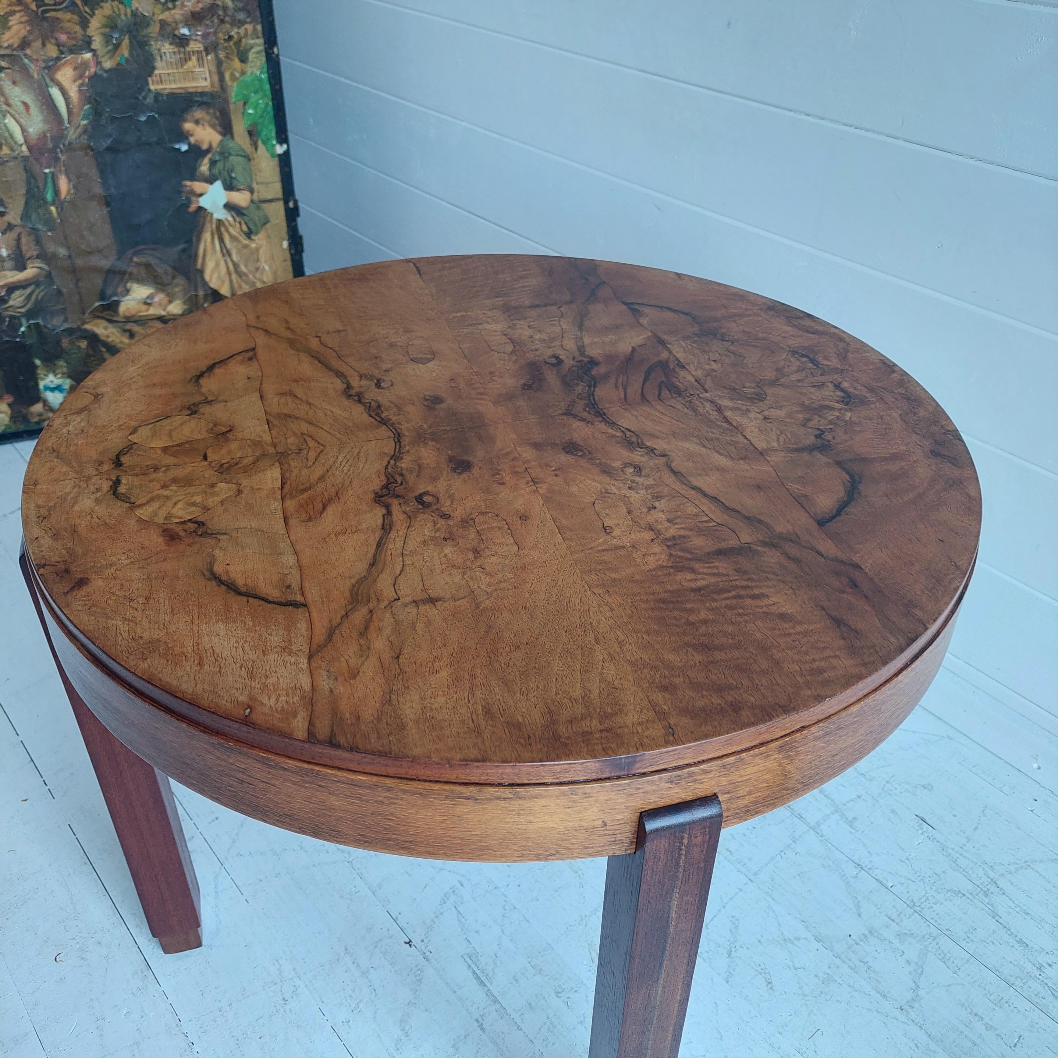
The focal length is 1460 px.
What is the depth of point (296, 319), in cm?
127.6
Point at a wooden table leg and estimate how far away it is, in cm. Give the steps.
Pixel: (140, 822)
Edges: (22, 555), (194, 946)
Apparent size = sqrt((194 - 22)^2 + (946 - 555)^2) = 427 px
Actual size ≈ 36.0 cm
Distance = focal length * actual size / apparent size = 1460 * 36.0 / 427 = 123.1 cm
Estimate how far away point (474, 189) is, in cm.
180.7
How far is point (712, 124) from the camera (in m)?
1.488
